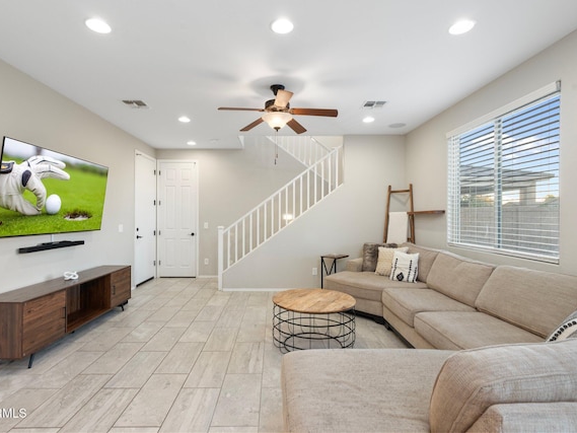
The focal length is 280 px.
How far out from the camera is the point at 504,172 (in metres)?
2.96

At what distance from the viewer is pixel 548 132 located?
2.48 meters

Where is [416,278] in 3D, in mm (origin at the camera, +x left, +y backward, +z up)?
(-1627, -3686, -793)

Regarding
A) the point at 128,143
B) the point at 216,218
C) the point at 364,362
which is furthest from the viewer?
the point at 216,218

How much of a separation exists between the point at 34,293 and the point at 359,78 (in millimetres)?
3683

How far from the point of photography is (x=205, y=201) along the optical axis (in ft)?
19.2

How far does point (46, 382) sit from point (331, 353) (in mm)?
2259

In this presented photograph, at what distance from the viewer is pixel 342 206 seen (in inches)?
197

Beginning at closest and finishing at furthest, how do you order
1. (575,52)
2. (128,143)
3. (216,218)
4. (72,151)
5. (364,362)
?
1. (364,362)
2. (575,52)
3. (72,151)
4. (128,143)
5. (216,218)

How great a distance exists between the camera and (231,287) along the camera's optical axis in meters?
4.92

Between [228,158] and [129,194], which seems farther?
[228,158]

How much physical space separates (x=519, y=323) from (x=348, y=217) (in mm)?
2989

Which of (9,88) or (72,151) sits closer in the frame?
(9,88)

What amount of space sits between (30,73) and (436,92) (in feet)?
14.0

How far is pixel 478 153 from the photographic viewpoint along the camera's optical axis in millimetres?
3339

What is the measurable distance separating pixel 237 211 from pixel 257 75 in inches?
137

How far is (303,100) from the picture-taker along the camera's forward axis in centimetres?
347

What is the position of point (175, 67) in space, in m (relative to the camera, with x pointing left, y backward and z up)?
(1.07, -2.63, 1.41)

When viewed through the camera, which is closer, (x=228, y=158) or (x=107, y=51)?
(x=107, y=51)

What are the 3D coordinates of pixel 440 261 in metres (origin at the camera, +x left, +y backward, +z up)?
(-1.78, -3.39, -0.52)

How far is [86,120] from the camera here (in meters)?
3.62

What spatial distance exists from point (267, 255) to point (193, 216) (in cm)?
195

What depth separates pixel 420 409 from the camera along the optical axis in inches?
48.3
